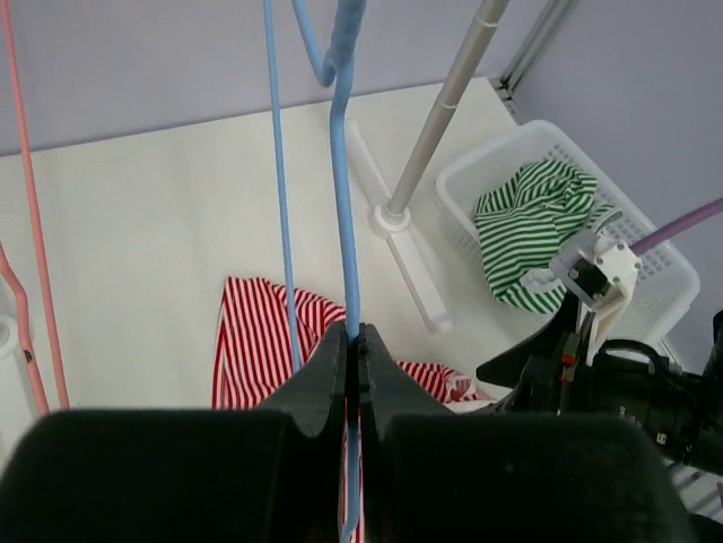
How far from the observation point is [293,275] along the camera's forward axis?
60.8 centimetres

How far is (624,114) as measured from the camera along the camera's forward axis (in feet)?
2.380

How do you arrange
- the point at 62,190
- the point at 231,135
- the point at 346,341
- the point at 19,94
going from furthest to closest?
the point at 231,135 → the point at 62,190 → the point at 19,94 → the point at 346,341

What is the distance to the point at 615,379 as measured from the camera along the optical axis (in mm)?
270

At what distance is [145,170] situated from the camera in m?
0.627

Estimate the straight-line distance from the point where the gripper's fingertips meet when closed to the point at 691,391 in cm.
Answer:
22.3

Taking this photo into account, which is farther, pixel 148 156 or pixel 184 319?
pixel 148 156

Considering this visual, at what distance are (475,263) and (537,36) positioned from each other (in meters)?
0.479

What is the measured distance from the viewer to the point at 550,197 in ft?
1.950

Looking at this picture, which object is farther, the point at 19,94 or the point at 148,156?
the point at 148,156

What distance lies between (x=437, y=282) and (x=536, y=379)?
40.1 centimetres

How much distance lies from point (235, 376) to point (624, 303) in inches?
16.93

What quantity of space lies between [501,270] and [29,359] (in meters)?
0.557

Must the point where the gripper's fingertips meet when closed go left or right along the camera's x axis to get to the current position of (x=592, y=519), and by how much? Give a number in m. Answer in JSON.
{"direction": "right", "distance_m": 0.017}

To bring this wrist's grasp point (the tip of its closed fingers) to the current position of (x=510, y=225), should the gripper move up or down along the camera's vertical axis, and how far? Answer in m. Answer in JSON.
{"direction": "up", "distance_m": 0.083}

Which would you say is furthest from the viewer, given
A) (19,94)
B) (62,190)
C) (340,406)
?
(62,190)

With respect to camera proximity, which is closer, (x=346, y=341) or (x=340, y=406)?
(x=340, y=406)

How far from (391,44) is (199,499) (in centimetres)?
77.3

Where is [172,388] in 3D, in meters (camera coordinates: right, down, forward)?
(-0.226, 0.134, 0.518)

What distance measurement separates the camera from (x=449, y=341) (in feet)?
2.033

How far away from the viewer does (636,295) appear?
0.686m

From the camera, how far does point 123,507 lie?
30 millimetres

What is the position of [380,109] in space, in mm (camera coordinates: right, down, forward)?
(30, -292, 772)

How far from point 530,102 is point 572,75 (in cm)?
11.0

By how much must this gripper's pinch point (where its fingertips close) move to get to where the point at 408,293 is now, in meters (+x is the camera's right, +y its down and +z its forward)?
(0.067, 0.006, 0.487)

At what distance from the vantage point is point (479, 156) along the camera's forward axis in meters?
0.635

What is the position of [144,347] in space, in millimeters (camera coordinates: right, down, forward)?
(-265, 87, 530)
